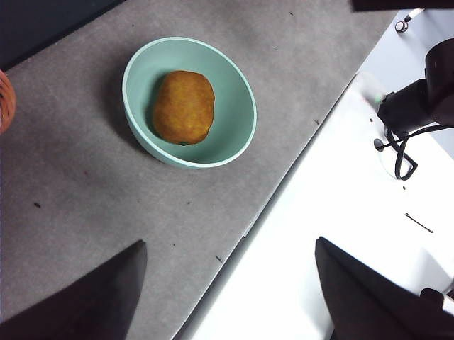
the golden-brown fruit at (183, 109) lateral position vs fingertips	0.04 m to the left
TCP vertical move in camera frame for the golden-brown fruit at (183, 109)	Up
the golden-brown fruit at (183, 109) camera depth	0.28 m
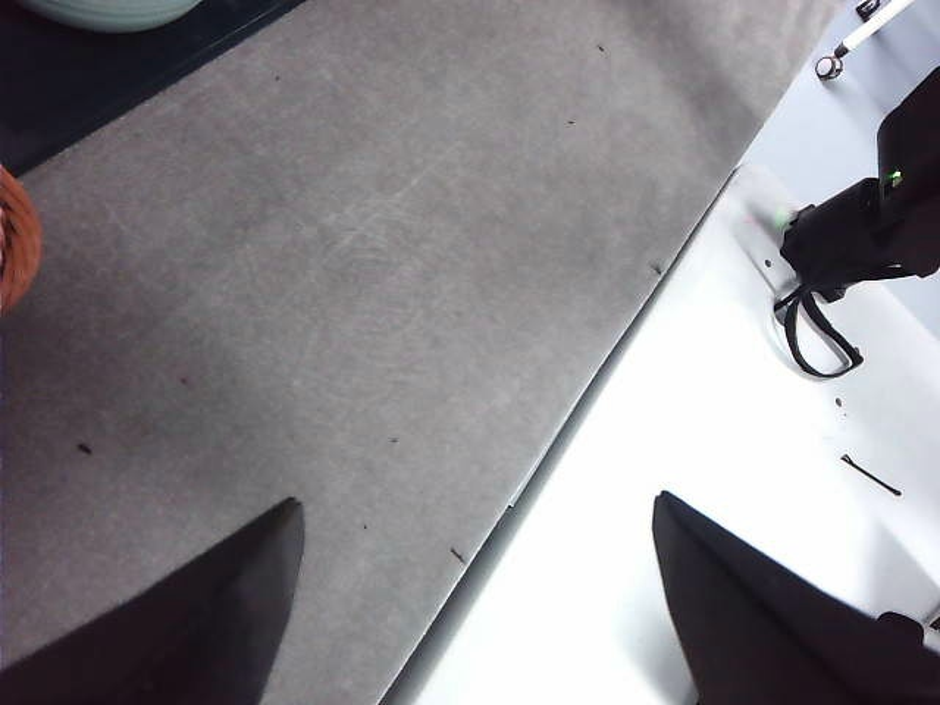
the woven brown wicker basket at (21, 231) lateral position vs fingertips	0.14 m to the left
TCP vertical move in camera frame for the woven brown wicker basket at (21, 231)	Up
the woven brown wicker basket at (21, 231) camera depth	0.21 m
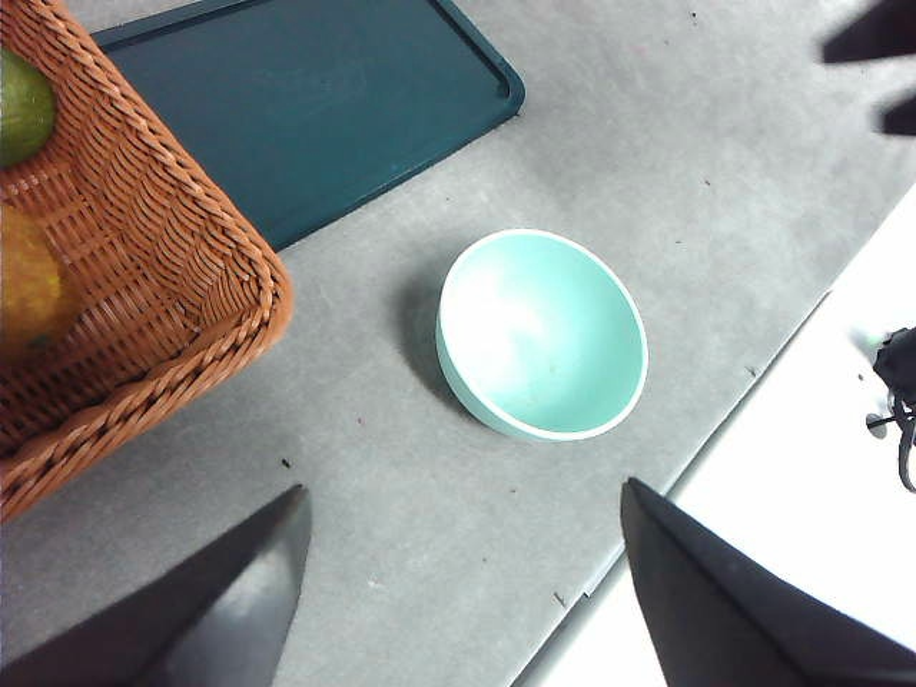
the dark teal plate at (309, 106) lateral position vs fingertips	0.10 m to the left
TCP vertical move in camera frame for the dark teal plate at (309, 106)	Up
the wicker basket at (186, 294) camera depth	0.32 m
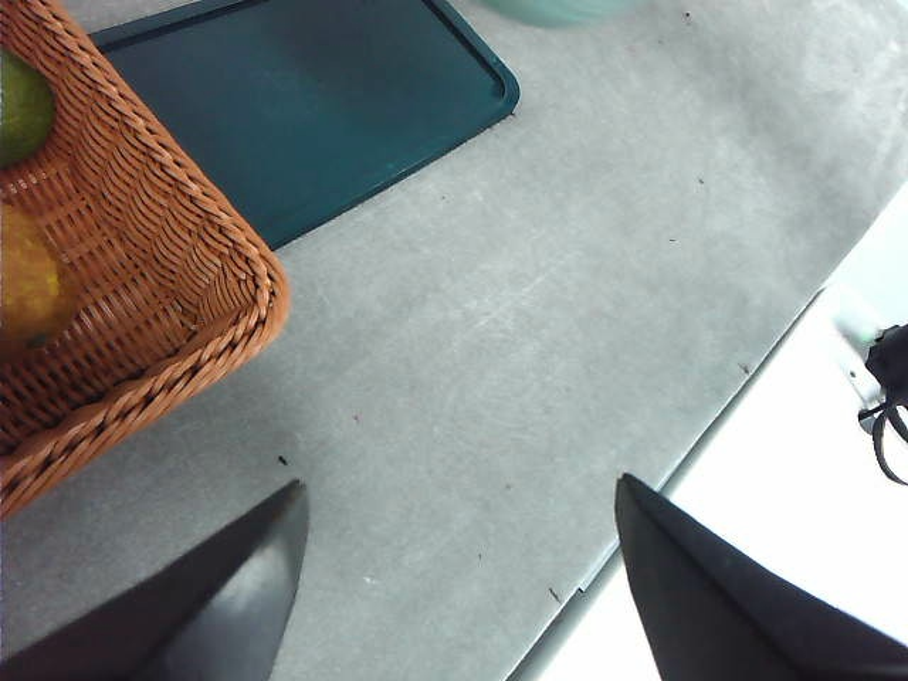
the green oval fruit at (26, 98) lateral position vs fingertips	0.20 m to the left
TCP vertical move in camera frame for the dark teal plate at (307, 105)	Up
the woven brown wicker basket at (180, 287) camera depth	0.32 m
